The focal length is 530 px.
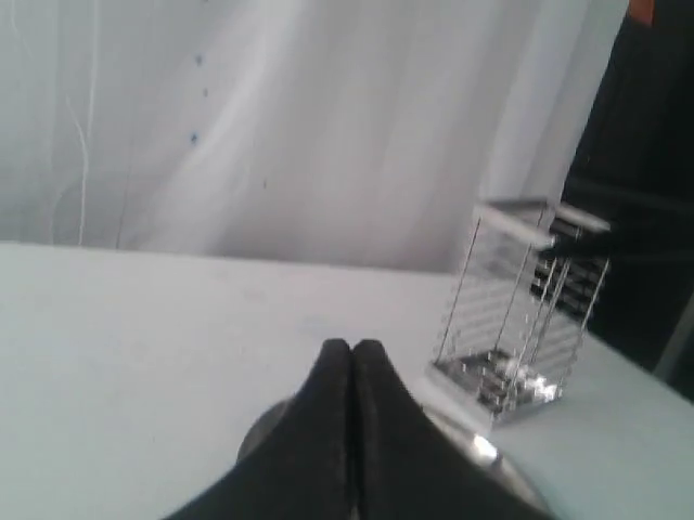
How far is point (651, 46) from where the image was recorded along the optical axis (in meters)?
1.657

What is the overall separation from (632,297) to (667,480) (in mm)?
2057

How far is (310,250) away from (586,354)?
46.4cm

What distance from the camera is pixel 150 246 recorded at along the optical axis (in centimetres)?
79.6

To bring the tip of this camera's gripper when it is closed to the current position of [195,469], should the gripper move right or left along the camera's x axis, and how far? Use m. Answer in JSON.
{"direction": "left", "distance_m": 0.111}

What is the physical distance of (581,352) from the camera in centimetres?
83.4

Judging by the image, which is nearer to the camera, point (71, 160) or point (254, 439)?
point (254, 439)

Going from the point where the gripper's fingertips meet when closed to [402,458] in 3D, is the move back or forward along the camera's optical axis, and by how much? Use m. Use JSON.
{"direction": "back", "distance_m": 0.048}

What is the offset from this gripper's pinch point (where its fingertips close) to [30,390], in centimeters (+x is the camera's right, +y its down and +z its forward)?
(-24.9, 9.0, 30.4)

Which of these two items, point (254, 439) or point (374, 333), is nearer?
point (254, 439)

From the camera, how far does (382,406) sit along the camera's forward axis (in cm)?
8.6

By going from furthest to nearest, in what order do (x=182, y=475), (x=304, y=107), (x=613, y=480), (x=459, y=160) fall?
(x=459, y=160) > (x=304, y=107) > (x=613, y=480) > (x=182, y=475)

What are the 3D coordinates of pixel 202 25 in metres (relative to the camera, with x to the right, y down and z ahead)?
(-0.190, -0.280, 0.713)

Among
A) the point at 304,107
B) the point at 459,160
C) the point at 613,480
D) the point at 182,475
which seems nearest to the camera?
the point at 182,475

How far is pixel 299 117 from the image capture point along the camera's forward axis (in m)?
0.806

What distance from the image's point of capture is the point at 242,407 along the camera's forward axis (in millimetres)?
472

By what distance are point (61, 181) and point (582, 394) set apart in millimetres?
740

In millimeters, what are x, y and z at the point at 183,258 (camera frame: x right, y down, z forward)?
(-231, 32, 761)

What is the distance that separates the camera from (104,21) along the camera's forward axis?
0.670m

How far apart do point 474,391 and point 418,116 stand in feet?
1.522

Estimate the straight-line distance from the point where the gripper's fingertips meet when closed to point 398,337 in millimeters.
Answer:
592

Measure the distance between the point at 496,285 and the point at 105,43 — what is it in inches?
30.24

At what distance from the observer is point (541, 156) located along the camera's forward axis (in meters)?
0.995

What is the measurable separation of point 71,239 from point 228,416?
0.438 metres

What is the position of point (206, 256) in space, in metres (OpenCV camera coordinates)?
(-0.217, 0.032, 0.834)

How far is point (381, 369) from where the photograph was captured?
0.100m

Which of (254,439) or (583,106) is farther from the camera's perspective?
(583,106)
